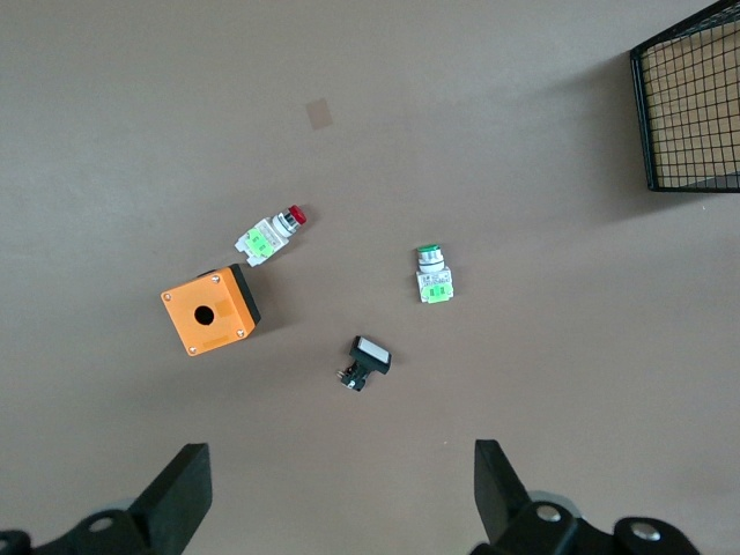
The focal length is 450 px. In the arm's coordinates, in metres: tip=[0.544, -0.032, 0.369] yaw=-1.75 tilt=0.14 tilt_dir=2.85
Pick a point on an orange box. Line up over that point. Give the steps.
Orange box: at (212, 309)
Where the gripper would land: (369, 263)
Offset right in the picture ≈ -0.166 m
Offset up in the picture ≈ -0.034 m
Picture right, in the arm's axes = (cos(yaw), sin(yaw)) = (cos(-1.75), sin(-1.75)) = (-0.178, -0.984)
Picture up, in the arm's axes = (-sin(yaw), cos(yaw)) = (0.984, -0.178)
Move = offset right · picture right + offset up · picture up = -0.166 · (-0.178, -0.984) + (-0.034) · (0.984, -0.178) = (-0.004, 0.169) m
New position = tip + move = (0.544, -0.032) + (-0.004, 0.169) = (0.540, 0.137) m
Distance to move = √((-0.004)² + 0.169²) = 0.169 m
Lined up before the move (within 0.02 m)? 0.169 ≥ 0.02, so no
